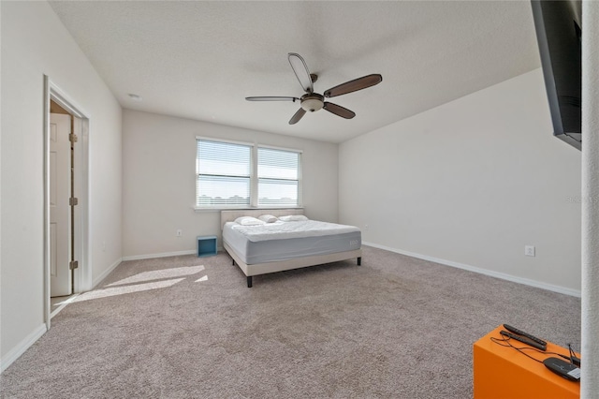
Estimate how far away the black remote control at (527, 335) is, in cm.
108.0
